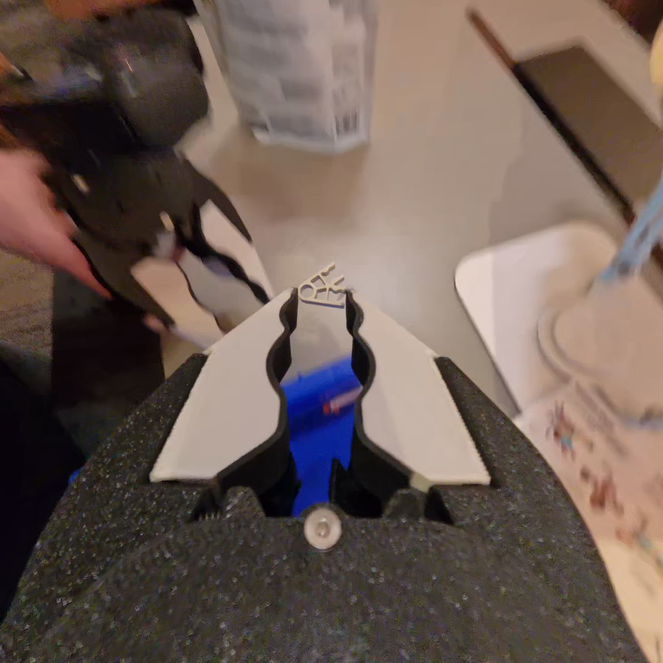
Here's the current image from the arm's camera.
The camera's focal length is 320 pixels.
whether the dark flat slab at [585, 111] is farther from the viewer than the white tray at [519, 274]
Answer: yes
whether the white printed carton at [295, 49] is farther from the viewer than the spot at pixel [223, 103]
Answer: no
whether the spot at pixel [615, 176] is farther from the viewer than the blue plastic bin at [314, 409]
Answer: yes
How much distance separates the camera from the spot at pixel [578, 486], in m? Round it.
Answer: 0.26
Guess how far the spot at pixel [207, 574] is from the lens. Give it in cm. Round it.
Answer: 5
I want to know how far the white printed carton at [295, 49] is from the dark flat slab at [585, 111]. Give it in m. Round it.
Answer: 0.36
